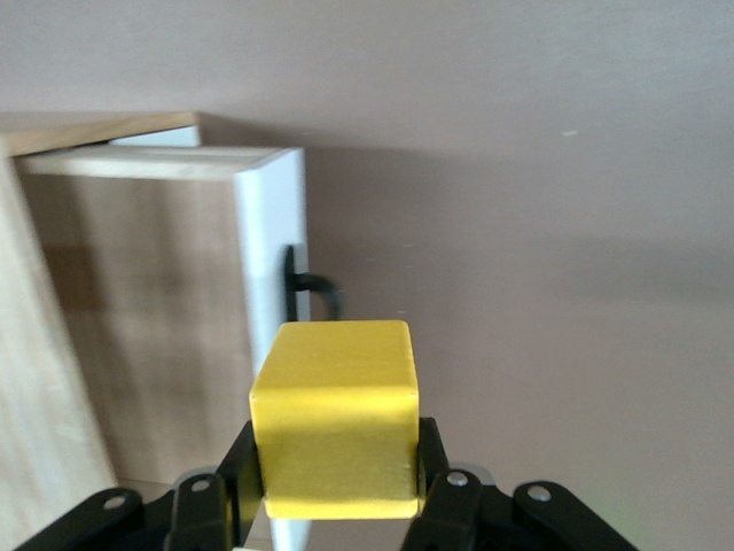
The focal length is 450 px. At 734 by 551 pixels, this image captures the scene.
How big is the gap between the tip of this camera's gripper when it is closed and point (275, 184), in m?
0.161

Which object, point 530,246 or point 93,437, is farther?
point 530,246

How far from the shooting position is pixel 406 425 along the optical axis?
0.444 feet

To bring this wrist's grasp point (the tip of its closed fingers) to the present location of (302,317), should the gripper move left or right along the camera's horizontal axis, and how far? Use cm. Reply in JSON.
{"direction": "left", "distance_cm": 3.5}

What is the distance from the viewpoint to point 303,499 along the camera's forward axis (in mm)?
144

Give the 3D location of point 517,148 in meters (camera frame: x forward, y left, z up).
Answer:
(0.372, -0.124, 0.108)

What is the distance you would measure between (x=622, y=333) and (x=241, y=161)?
0.373 meters

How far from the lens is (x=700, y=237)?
37.3 cm

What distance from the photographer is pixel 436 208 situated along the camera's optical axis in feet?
1.325

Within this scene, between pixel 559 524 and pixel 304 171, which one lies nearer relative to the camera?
pixel 559 524

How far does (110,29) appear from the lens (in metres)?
0.388

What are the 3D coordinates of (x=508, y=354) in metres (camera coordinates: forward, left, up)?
(0.448, -0.140, -0.078)

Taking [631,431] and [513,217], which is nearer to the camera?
[513,217]

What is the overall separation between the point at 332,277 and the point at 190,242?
0.621 ft

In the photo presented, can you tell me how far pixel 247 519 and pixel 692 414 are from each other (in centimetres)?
47.9

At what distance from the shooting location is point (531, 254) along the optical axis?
405 millimetres

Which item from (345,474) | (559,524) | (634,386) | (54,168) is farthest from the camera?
(634,386)

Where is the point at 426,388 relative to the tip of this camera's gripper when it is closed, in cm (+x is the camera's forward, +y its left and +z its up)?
(31.7, -7.2, -6.1)

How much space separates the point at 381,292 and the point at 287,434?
31.4 centimetres

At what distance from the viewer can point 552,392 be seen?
17.99 inches

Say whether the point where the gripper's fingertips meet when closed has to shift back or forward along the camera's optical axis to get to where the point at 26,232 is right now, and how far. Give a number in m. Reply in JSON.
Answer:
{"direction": "forward", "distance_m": 0.057}

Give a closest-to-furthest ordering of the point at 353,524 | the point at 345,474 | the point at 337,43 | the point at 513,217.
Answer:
the point at 345,474, the point at 337,43, the point at 513,217, the point at 353,524

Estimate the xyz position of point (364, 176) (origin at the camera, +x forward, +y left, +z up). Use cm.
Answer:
(40.4, 0.5, 9.2)

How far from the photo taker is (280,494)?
0.144m

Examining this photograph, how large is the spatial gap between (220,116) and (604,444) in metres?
0.511

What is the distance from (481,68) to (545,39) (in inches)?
1.99

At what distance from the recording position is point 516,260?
409mm
